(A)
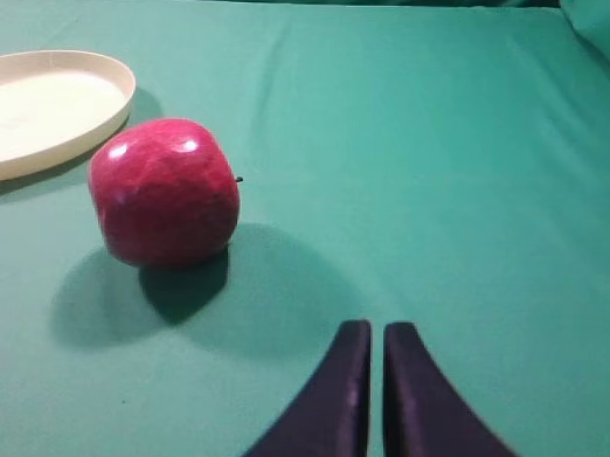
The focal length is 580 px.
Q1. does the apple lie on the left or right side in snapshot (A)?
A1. left

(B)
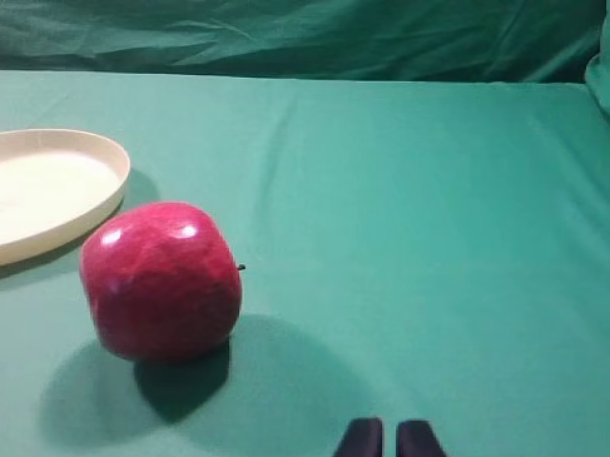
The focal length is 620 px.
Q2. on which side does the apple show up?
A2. left

